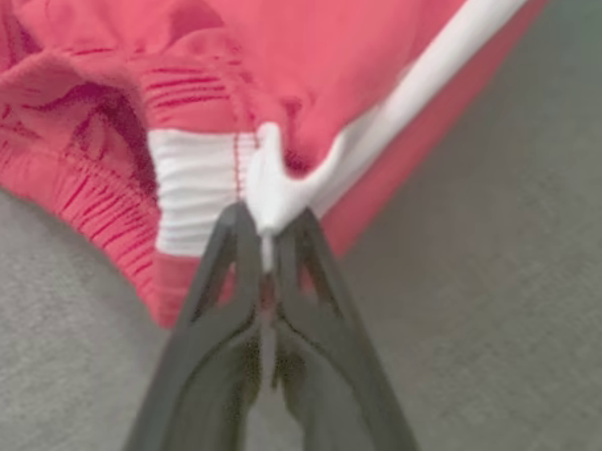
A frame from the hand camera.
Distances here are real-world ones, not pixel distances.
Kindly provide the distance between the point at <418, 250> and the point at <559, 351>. ~1.8 in.
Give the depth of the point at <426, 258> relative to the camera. ~7.5 in.
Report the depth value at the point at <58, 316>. ~6.7 in.
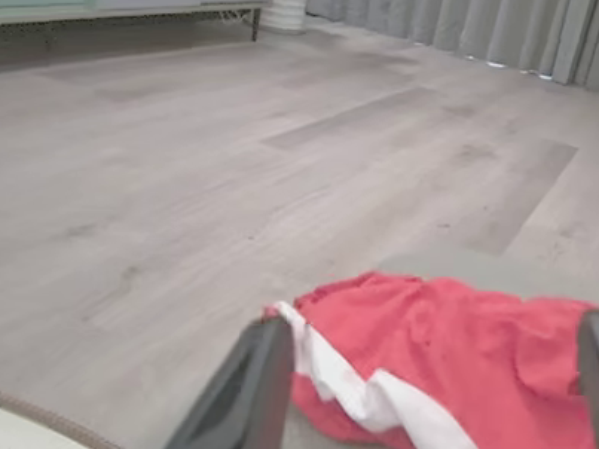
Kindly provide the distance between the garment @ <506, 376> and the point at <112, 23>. ~118.0 in.
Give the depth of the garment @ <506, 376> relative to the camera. ~13.2 in.
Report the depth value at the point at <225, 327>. ~43.7 in.
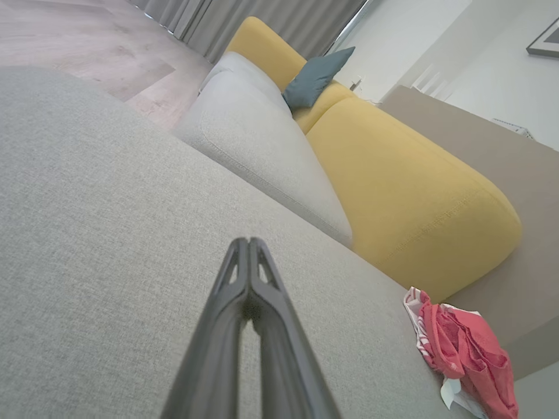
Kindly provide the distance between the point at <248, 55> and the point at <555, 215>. ~100.6 in.
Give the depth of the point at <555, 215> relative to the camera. ~33.1 in.
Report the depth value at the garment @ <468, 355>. ~16.9 in.
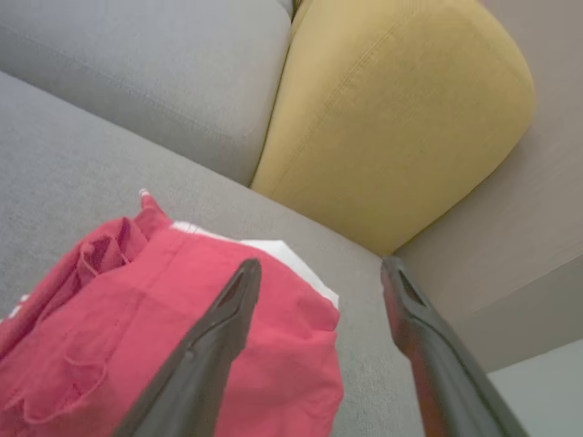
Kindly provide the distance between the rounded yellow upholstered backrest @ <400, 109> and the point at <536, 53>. ~13.7 in.
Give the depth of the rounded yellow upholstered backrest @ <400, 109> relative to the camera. ~15.4 in.
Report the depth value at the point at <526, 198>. ~16.1 in.
